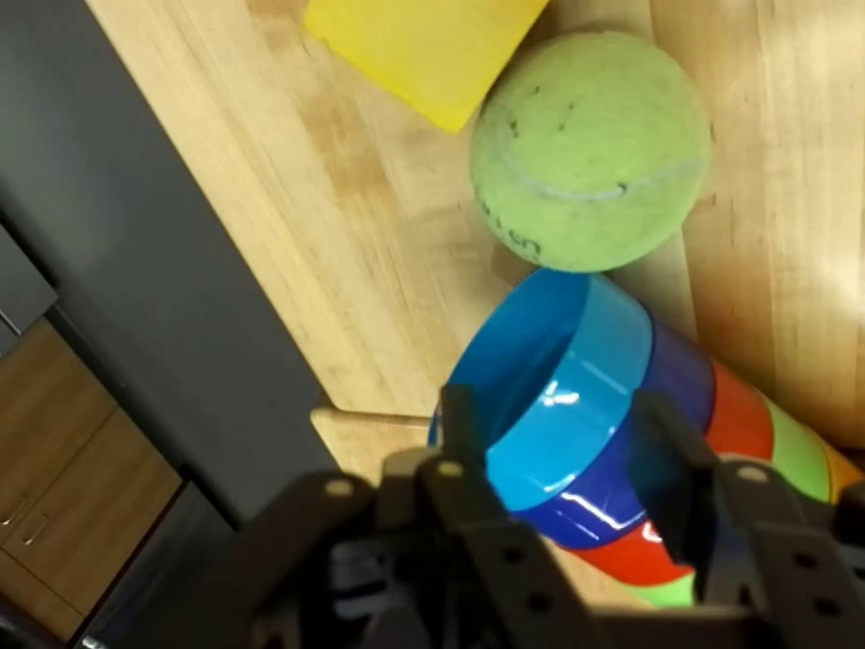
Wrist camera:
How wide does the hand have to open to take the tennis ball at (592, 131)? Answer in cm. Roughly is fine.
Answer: Approximately 6 centimeters.
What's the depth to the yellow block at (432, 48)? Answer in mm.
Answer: 181 millimeters, roughly.
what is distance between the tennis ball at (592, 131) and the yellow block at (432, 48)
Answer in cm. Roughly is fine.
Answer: My estimate is 4 centimeters.
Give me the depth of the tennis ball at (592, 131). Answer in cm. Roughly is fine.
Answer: Its depth is about 17 centimeters.
